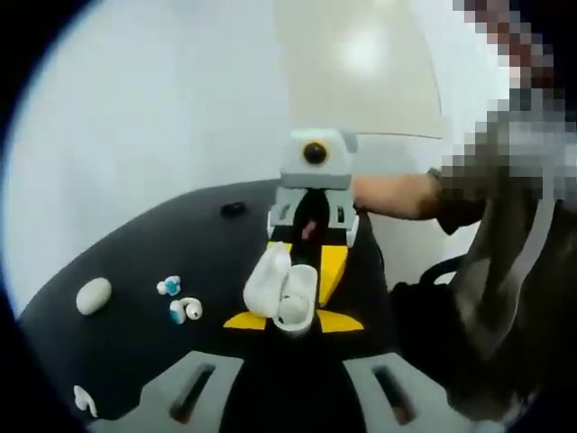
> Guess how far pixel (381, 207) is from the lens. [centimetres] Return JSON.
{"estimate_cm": 27.8}
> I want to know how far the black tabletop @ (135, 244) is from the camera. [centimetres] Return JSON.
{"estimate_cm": 27.7}
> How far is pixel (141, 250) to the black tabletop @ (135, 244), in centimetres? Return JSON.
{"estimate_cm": 5.6}
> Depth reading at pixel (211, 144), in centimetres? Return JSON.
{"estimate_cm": 69.9}
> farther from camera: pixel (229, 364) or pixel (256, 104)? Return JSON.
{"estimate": "pixel (256, 104)"}
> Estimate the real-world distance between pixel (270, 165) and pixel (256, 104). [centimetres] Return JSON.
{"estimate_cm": 25.4}
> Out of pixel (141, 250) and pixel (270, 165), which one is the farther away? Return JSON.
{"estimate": "pixel (270, 165)"}
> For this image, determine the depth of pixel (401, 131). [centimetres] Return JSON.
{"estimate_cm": 59.9}
